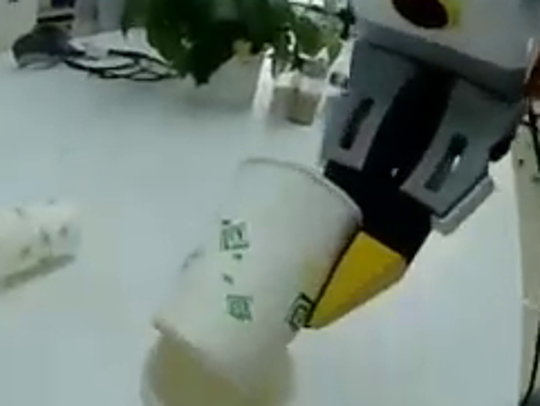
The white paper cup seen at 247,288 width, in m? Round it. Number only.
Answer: 0.05
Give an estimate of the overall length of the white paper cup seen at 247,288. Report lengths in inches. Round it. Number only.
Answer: 3
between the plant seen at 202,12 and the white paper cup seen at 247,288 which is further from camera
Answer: plant
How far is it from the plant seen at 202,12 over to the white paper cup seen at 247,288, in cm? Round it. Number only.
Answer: 64
